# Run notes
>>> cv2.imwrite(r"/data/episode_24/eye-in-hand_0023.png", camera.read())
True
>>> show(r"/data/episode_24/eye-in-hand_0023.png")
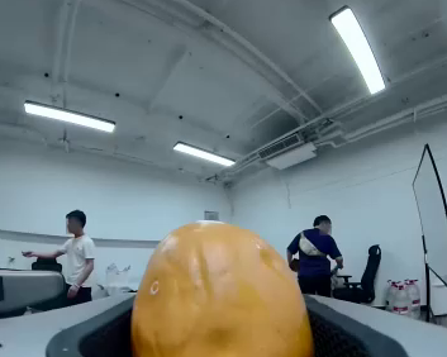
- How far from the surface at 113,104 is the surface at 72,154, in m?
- About 1.57 m, straight-line.
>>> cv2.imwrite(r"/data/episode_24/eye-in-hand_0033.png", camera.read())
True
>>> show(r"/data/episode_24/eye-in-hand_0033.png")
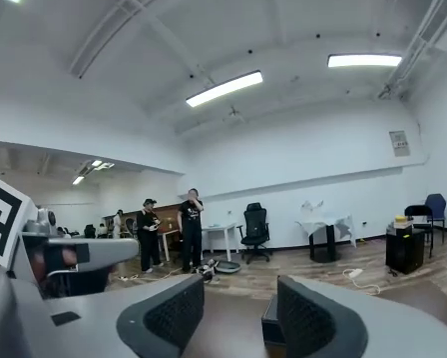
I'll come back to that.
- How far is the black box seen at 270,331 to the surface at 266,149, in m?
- The distance is about 3.70 m.
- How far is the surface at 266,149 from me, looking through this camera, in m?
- I'd say 3.67 m.
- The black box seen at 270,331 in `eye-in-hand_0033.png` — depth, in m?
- 0.27 m or so.
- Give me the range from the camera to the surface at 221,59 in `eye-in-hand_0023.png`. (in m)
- 2.45 m.
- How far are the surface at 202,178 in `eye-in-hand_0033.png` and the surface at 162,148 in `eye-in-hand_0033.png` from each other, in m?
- I get 1.34 m.
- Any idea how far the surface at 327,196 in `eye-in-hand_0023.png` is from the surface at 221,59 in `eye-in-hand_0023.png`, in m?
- Estimated: 3.22 m.
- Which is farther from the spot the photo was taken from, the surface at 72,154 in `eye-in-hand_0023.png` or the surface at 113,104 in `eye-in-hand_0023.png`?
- The surface at 72,154 in `eye-in-hand_0023.png`, by depth.
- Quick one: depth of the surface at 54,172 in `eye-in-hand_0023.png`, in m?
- It's roughly 3.18 m from the lens.
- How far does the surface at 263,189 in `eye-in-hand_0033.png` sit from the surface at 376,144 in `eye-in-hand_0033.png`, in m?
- Roughly 2.97 m.
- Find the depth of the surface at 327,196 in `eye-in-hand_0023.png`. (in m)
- Close to 3.72 m.
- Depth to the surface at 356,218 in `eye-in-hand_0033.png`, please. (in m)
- About 2.57 m.
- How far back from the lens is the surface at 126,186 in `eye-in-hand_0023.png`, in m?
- Roughly 4.09 m from the viewpoint.
